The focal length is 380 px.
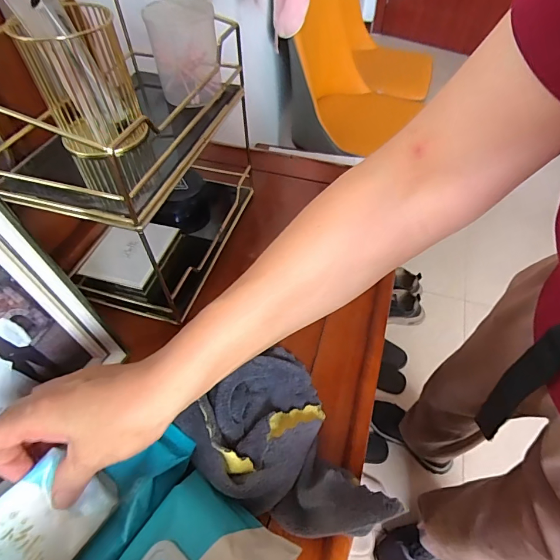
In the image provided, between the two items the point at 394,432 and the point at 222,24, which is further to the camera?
the point at 394,432

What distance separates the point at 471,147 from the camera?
8.70 inches

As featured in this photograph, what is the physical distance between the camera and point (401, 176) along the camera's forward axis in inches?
9.77

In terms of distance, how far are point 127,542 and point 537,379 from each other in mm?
391

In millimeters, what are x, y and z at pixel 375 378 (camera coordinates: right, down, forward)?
(102, 104, 404)

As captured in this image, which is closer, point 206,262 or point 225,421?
point 225,421

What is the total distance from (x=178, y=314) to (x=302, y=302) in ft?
0.666

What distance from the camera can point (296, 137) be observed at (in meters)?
1.476

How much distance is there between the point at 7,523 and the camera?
0.270 m

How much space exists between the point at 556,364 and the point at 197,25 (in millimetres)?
481

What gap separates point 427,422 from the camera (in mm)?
1020

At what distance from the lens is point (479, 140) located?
0.217m

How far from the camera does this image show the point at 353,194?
0.266 meters

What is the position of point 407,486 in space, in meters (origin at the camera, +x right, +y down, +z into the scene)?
(0.377, 0.610, 1.132)

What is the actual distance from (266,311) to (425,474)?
3.732ft

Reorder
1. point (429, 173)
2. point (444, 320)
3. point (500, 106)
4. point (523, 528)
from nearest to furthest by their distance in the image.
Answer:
point (500, 106) < point (429, 173) < point (523, 528) < point (444, 320)

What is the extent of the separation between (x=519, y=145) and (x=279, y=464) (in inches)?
11.18

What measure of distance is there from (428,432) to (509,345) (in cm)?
60.4

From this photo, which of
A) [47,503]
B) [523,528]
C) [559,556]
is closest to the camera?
[47,503]

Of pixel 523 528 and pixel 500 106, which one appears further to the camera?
pixel 523 528

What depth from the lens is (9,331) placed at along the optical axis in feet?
1.005

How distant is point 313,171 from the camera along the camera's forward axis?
62.6 centimetres

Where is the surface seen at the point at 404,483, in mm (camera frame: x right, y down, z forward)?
(372, 605, 1138)
